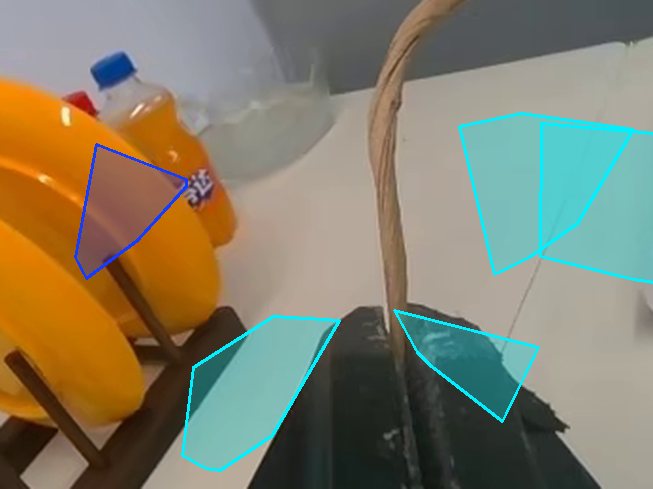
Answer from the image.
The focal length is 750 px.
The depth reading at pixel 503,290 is 40.1 cm.
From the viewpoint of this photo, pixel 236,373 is 43.0 cm away.
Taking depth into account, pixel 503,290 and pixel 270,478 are 34.9 cm apart.
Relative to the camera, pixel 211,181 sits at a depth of 55.1 cm.
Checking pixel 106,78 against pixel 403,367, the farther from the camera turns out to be pixel 106,78.
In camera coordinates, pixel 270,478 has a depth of 6.8 cm.
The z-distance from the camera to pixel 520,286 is 39.8 cm.
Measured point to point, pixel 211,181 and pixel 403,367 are 48.6 cm apart.
